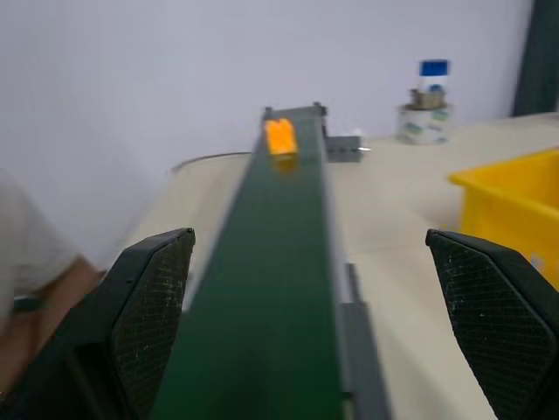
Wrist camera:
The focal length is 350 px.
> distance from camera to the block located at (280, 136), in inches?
16.6 inches.
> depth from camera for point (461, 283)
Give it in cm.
8.6 centimeters.
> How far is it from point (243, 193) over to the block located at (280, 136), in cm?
14.4 centimeters.
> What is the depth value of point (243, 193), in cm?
30.4 centimeters.
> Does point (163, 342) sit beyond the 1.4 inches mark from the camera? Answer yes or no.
Yes.
